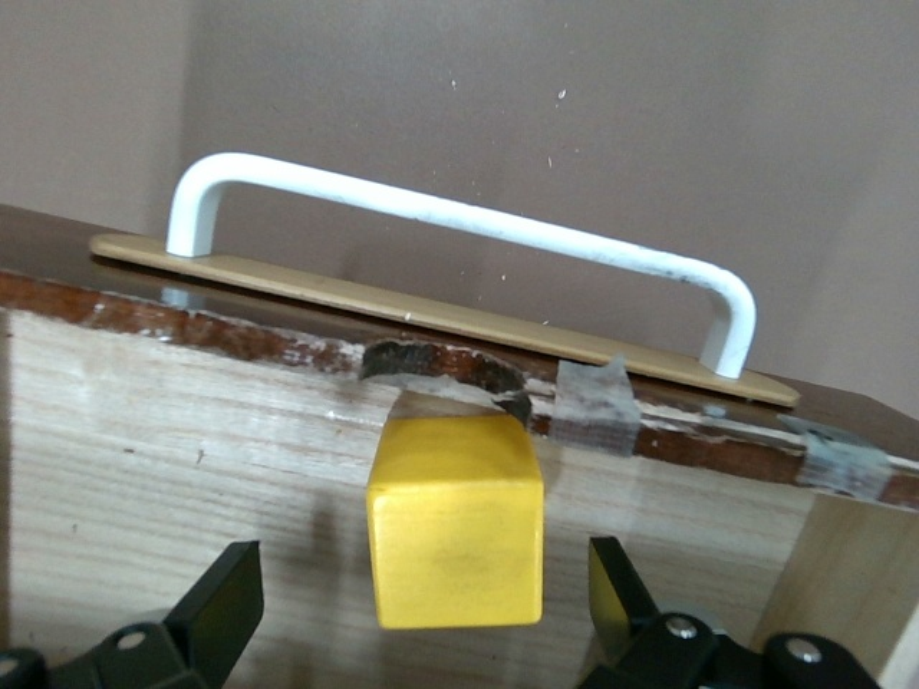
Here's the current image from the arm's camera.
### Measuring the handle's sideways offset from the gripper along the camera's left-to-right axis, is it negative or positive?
negative

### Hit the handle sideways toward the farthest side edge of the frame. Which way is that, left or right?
right

